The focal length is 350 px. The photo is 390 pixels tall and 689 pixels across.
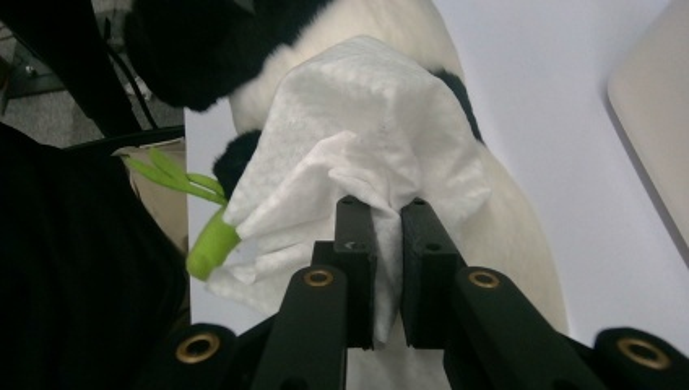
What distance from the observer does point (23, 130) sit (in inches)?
41.88

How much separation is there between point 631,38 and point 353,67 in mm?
334

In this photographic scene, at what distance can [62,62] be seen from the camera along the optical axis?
0.413 meters

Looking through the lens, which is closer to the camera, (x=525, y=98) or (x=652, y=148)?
(x=652, y=148)

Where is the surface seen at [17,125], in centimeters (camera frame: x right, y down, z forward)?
(-99.8, -21.1, 107.1)

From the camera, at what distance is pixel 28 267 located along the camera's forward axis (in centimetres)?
27.0

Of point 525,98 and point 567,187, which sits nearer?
point 567,187

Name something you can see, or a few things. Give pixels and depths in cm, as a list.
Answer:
- white tissue (364, 138): 9.6 cm

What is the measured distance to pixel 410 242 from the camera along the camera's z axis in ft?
0.267

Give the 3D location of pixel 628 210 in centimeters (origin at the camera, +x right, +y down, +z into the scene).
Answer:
(19.3, 1.0, 23.8)

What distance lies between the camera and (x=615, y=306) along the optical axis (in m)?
0.213

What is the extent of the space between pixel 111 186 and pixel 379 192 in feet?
1.150

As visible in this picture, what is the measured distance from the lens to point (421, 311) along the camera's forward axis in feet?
0.246

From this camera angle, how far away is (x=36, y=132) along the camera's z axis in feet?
3.484

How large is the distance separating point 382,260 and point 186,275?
0.310m

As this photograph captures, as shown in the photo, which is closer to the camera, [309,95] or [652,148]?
[309,95]

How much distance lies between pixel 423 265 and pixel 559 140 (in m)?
0.244

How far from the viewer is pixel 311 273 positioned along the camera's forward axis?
71mm
